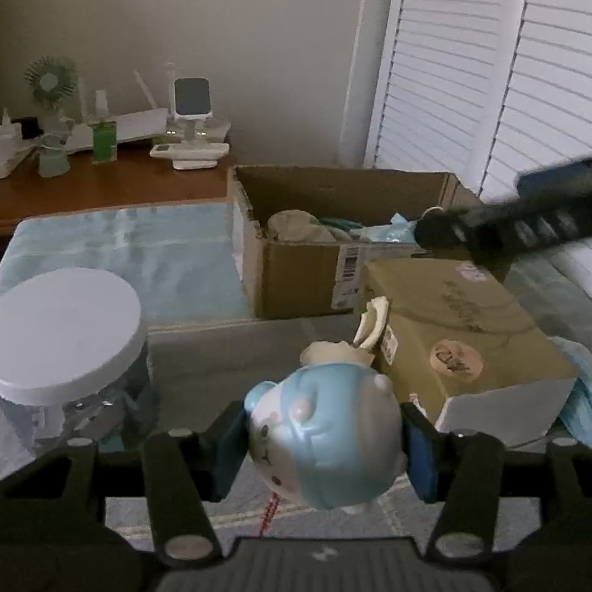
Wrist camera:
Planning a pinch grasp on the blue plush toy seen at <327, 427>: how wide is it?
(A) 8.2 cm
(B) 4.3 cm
(B) 4.3 cm
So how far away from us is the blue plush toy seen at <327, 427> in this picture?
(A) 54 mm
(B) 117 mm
(B) 117 mm
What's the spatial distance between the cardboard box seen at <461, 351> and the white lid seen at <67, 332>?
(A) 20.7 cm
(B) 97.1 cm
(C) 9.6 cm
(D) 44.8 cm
(A) 20.7 cm
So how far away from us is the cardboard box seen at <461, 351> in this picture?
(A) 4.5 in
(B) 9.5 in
(B) 9.5 in
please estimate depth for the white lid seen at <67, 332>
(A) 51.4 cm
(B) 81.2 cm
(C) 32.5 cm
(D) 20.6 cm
(D) 20.6 cm
